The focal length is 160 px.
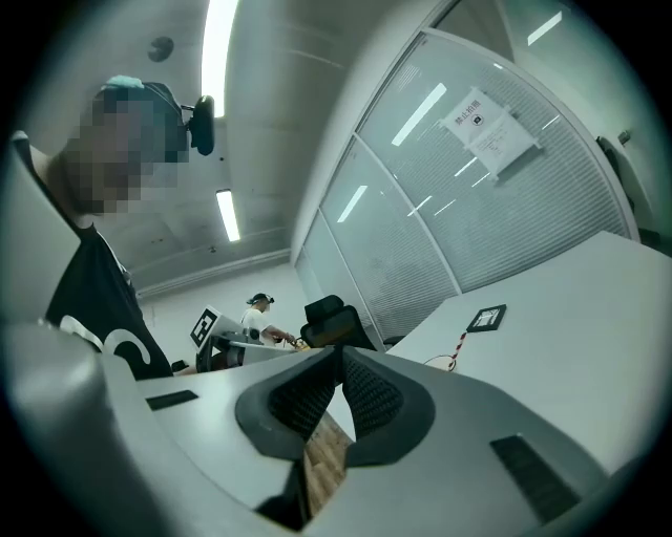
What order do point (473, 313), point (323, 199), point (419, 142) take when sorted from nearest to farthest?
point (473, 313)
point (419, 142)
point (323, 199)

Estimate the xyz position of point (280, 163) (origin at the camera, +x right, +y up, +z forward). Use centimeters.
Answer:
(-101.4, 186.2, 240.4)

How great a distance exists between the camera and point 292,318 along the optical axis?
357.4 cm

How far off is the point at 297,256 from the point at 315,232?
1228 mm

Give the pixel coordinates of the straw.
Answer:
[460,343]

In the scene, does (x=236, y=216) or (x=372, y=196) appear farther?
(x=236, y=216)

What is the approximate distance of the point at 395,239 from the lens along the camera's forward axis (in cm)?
128.3

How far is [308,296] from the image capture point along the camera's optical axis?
3.73 m

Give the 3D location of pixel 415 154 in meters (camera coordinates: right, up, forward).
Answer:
(0.534, 0.793, 0.900)

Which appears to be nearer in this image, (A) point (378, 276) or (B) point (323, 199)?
(A) point (378, 276)

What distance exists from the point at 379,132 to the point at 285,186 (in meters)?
2.35

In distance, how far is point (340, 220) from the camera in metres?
1.87

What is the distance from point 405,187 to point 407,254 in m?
0.52

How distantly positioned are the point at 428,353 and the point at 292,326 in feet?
11.44

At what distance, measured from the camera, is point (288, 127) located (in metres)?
1.89

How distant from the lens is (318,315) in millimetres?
1289

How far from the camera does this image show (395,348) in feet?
2.22

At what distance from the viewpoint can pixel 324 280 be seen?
268.2cm
